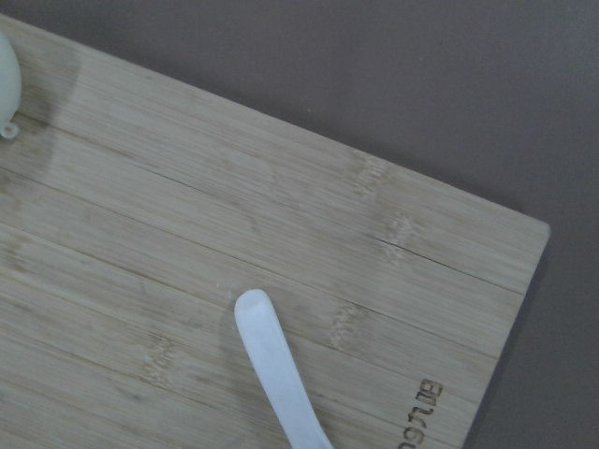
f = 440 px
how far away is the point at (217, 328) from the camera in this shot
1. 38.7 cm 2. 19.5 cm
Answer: 2. 19.5 cm
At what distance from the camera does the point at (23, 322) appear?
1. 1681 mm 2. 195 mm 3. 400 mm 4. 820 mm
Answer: 2. 195 mm
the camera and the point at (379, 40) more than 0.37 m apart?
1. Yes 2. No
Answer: 2. No
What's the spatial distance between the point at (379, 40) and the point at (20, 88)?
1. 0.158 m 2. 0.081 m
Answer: 1. 0.158 m
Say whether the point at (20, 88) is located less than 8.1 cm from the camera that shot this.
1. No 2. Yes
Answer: 1. No
